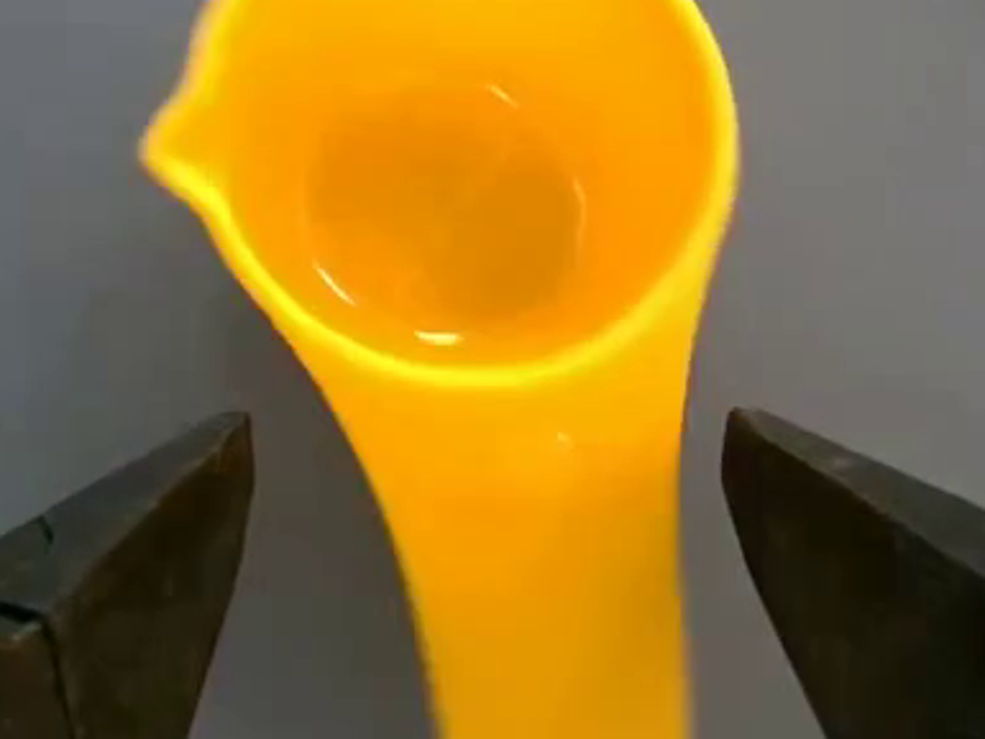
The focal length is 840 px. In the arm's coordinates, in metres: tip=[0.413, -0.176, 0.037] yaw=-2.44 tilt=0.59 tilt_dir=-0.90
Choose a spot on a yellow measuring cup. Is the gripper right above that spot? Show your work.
Yellow measuring cup: at (443, 129)
Spot straight below the gripper: (512, 464)
Error right in the picture ~ -0.009 m
Error up in the picture ~ 0.051 m
Picture right, in the arm's axes = (cos(yaw), sin(yaw)) = (cos(-2.44), sin(-2.44)) = (-0.764, -0.645)
Picture up, in the arm's axes = (-sin(yaw), cos(yaw)) = (0.645, -0.764)
Move = error right * picture right + error up * picture up = -0.009 * (-0.764, -0.645) + 0.051 * (0.645, -0.764) = (0.040, -0.033) m
Goal = tip + move = (0.413, -0.176) + (0.040, -0.033) = (0.453, -0.209) m
Length of the move = sqrt(0.040**2 + (-0.033)**2) = 0.052 m
Lined up (within 0.02 m)? 0.052 >= 0.02, so no
